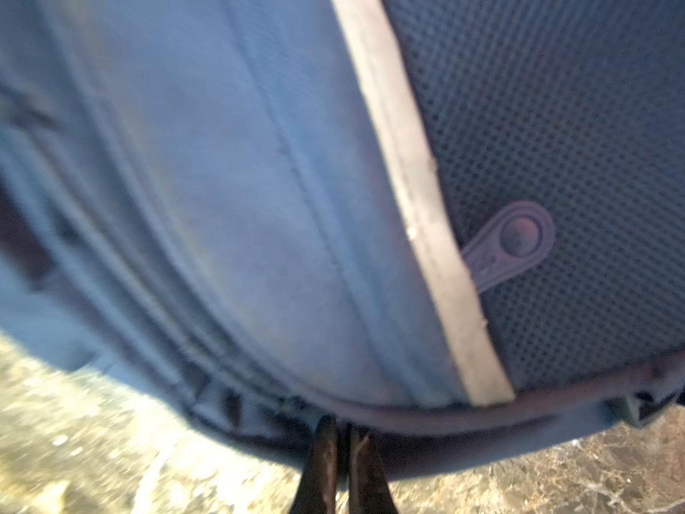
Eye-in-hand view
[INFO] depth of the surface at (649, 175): 6.3 cm.
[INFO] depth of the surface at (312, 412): 7.9 cm.
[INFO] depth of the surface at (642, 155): 6.2 cm.
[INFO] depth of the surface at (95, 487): 13.5 cm.
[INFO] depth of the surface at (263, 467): 14.6 cm.
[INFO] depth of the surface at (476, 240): 6.1 cm.
